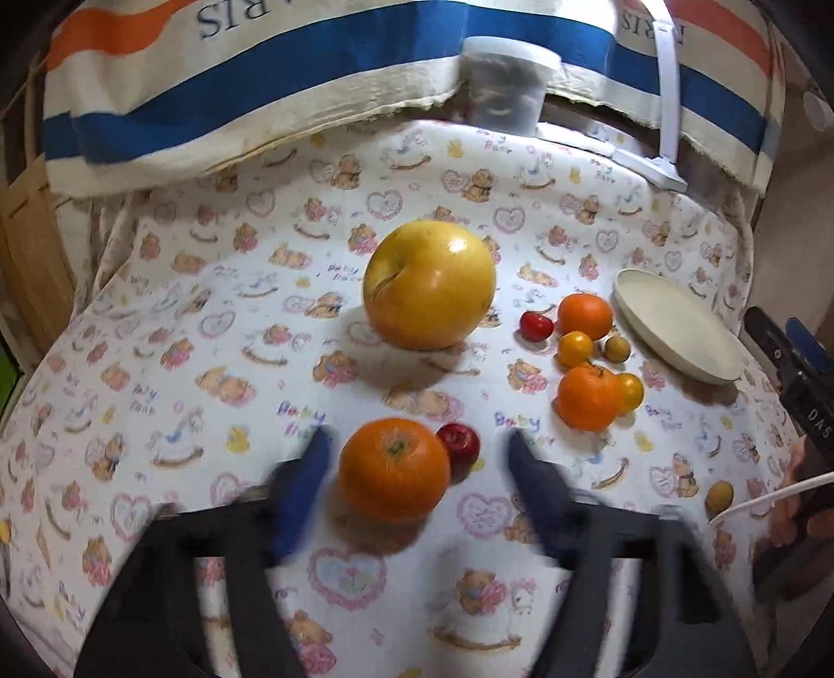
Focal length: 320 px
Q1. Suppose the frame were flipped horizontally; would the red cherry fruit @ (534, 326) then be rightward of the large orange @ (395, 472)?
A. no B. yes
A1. A.

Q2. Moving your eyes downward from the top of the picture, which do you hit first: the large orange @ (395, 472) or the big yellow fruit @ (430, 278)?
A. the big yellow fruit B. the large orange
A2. A.

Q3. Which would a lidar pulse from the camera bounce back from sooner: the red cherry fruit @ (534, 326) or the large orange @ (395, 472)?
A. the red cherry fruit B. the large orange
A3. B.

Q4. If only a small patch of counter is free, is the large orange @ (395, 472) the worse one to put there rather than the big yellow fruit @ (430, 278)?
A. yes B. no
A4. B.

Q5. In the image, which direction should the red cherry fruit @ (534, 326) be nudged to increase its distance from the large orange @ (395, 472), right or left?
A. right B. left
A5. A.

